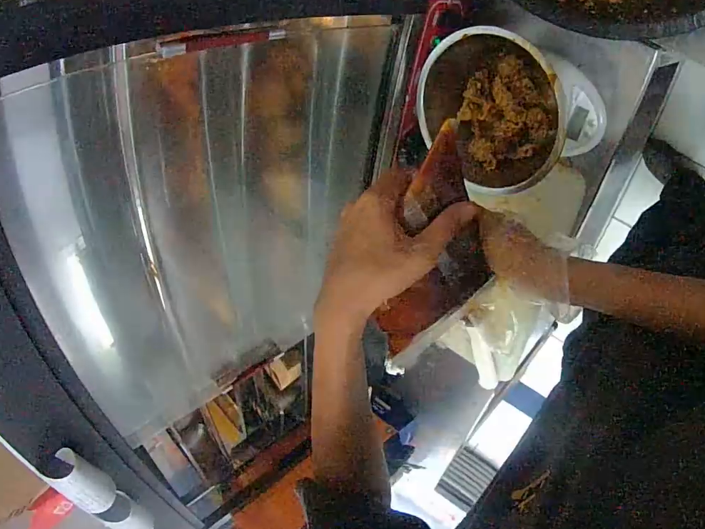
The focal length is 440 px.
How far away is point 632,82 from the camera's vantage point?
930mm

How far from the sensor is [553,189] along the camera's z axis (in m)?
0.493

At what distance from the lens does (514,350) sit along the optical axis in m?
0.628

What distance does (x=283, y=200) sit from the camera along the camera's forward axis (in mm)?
489

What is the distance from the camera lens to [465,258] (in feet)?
1.172

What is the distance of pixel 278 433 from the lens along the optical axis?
2.730 ft

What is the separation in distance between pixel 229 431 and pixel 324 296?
2.304 ft

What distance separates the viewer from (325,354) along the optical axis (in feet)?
1.162

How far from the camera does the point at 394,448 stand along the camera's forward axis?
94.0 cm

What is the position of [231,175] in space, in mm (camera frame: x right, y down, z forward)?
(-129, -86, 444)

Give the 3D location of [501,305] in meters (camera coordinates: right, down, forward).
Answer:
(0.216, 0.063, 0.620)

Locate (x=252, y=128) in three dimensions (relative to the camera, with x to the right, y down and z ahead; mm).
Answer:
(-107, -131, 427)

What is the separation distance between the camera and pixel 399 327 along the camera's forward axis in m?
0.378
